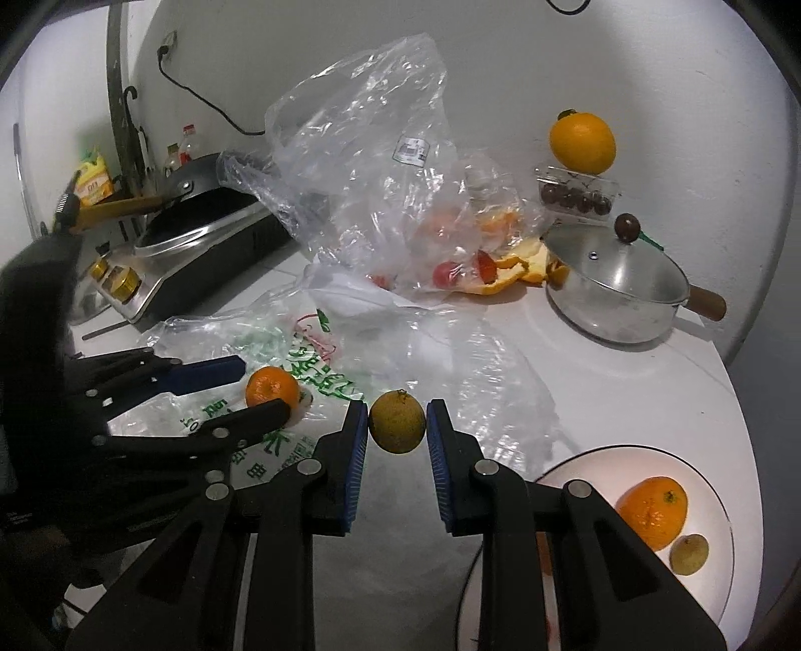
Dragging both straight at the camera, does the large orange at pixel (581,140) reach it after the small yellow-green round fruit at pixel (398,424)?
Yes
Where, right or left, would the large orange at pixel (581,140) be in a left-right mirrored copy of the picture?
Left
Horizontally speaking, is the large orange at pixel (581,140) between the small yellow-green round fruit at pixel (398,424) and the left edge of the image?
No
Rebuilding this photo as paper cutout layers, should the large orange at pixel (581,140) be placed behind the small yellow-green round fruit at pixel (398,424)?
Yes
